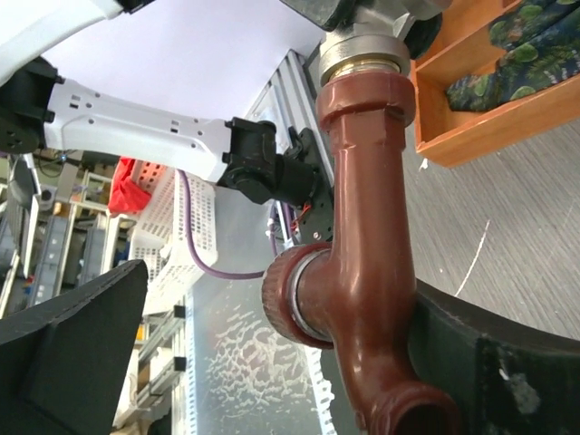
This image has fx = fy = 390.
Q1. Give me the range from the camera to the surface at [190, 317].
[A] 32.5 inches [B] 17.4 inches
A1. A

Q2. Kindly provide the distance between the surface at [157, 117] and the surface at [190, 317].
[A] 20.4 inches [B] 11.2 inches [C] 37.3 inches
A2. A

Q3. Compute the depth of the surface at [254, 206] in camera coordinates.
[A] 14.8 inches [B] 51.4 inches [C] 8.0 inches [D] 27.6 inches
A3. D

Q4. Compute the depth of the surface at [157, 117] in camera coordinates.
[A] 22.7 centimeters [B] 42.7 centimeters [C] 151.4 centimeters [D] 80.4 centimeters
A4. B

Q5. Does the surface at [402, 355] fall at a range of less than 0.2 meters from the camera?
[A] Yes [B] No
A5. A

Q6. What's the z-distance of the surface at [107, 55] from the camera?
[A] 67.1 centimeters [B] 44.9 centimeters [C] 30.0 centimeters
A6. A

